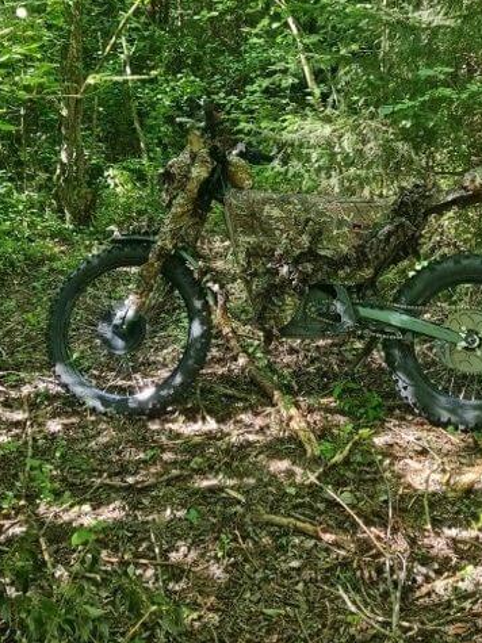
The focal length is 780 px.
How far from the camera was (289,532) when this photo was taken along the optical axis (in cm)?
292

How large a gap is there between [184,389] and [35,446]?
0.67 m

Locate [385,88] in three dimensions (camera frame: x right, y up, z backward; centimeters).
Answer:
(89, 144, -467)

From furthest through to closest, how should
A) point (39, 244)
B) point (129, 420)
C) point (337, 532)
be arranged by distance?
1. point (39, 244)
2. point (129, 420)
3. point (337, 532)

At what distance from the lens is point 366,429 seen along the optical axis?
3.46m

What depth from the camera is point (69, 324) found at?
3820 mm

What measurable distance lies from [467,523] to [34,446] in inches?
69.6

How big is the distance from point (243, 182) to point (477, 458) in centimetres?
157

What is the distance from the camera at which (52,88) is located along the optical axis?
6.10m

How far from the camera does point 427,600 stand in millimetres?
2604

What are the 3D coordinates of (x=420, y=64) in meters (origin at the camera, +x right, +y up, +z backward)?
(1.06, 1.52, -4.41)

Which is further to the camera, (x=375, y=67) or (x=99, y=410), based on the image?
(x=375, y=67)

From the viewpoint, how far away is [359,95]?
493 cm

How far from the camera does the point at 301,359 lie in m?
3.98

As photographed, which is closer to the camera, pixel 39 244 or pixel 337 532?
pixel 337 532

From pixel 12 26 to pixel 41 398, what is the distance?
1.79m

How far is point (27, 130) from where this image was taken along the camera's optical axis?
7505 millimetres

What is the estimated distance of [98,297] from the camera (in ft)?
12.7

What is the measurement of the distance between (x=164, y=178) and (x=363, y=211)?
0.94 meters

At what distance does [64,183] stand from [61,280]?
4.55 feet

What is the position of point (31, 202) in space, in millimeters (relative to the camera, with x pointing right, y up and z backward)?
(-1689, 980, -6384)

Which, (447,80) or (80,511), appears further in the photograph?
(447,80)

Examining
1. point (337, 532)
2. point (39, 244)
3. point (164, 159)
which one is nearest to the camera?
point (337, 532)
